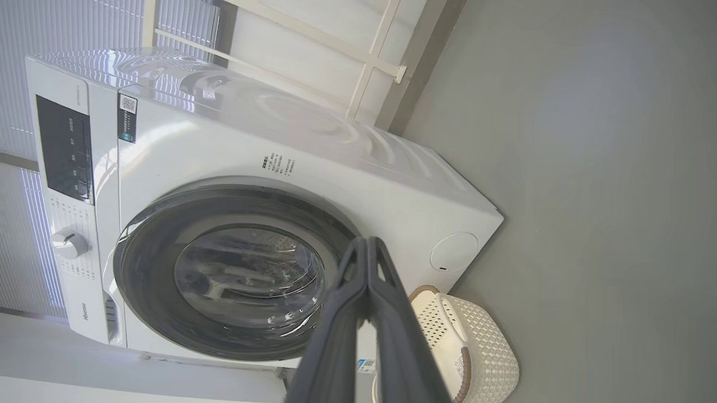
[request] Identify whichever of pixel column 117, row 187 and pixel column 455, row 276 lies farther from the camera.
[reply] pixel column 455, row 276
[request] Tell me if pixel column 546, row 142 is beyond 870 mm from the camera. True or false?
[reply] false
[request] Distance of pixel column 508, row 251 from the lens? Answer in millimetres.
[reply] about 545 mm
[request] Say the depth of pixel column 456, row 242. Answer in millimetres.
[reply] about 557 mm
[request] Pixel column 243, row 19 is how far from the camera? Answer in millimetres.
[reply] about 965 mm
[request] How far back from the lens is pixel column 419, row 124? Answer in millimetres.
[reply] about 1060 mm
